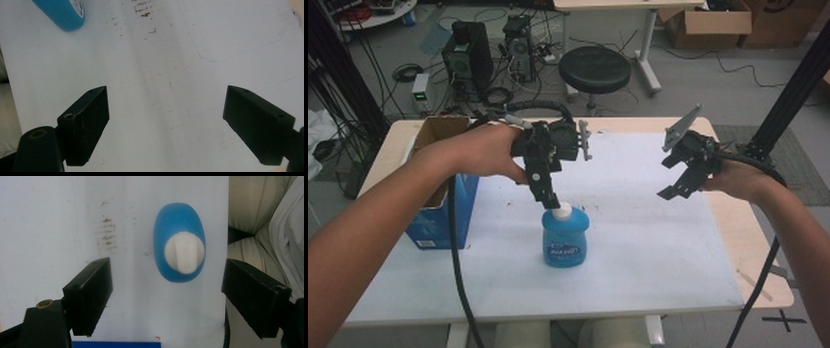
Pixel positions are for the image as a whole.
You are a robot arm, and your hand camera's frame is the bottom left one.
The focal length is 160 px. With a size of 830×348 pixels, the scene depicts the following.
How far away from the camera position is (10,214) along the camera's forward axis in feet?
1.03

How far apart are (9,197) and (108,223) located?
205mm

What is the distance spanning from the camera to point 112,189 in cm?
29.9

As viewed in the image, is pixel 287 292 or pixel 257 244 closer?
pixel 287 292

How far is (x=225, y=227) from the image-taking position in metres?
0.30

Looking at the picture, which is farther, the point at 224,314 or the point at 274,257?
the point at 274,257

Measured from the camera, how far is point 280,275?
1.302ft

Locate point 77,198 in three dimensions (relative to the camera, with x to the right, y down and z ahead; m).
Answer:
(-0.145, -0.125, 0.304)

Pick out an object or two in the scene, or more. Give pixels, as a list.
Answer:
- white cap (184, 252)

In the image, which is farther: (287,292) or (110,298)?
(110,298)

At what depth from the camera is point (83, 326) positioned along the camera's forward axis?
0.07 meters

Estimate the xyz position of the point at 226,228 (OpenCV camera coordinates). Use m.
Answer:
(0.147, -0.065, 0.303)

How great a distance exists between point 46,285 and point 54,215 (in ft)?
0.49

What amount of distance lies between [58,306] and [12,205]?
36.8cm

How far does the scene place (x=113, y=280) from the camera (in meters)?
0.33

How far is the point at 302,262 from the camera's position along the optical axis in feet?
1.18

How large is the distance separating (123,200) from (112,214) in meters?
0.04

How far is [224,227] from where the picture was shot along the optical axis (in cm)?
30.3
